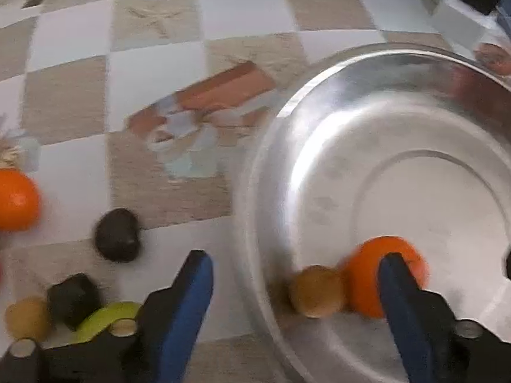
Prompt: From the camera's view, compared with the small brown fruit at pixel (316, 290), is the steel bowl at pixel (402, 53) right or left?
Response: right

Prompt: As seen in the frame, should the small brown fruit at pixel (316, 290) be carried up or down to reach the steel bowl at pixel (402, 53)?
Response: up

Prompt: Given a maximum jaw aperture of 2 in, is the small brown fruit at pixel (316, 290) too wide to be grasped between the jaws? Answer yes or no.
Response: no

